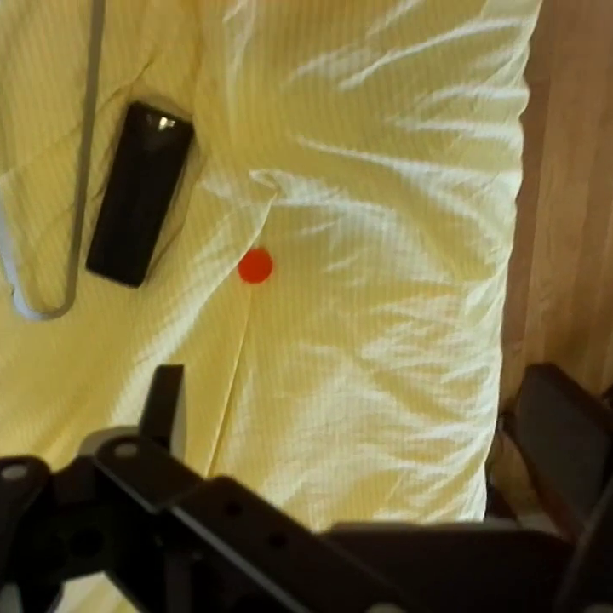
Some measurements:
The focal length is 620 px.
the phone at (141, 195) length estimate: 15.8 cm
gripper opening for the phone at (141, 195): 5.5 cm
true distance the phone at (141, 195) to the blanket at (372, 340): 26.3 cm
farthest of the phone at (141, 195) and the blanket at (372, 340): the blanket
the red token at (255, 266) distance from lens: 57.1 cm
